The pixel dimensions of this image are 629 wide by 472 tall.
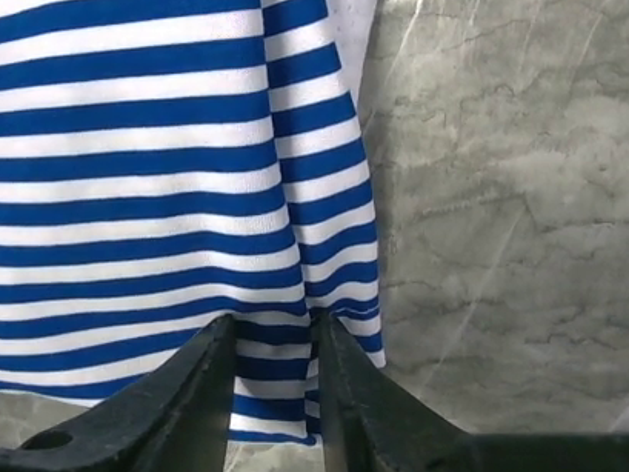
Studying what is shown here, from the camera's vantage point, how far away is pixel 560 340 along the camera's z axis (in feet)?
0.433

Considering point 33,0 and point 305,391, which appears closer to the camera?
point 33,0

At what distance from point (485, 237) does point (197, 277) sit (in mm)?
66

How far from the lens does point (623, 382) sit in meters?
0.130

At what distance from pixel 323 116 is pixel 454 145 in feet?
0.092

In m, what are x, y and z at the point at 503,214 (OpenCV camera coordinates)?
(0.040, -0.004, 0.128)

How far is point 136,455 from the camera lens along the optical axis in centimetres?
6.8

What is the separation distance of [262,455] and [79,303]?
0.229 feet

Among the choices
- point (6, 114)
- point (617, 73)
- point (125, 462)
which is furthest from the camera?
point (6, 114)

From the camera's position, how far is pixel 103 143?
13.3 centimetres

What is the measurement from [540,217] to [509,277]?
1.5 centimetres

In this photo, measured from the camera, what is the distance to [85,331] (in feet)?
0.503

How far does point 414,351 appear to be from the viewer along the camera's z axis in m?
0.146

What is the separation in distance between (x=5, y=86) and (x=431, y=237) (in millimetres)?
101

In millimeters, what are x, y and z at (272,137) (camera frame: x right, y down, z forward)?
(-9, -20, 125)

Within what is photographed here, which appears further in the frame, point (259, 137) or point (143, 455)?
point (259, 137)

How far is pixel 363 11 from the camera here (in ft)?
0.401

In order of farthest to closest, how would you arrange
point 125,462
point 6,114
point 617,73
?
point 6,114
point 617,73
point 125,462

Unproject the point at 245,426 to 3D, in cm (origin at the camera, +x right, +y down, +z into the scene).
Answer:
(-1.8, 4.9, 15.2)

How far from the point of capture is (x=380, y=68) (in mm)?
128

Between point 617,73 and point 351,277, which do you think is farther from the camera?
point 351,277

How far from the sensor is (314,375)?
0.481 feet

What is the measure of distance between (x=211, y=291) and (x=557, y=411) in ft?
0.278
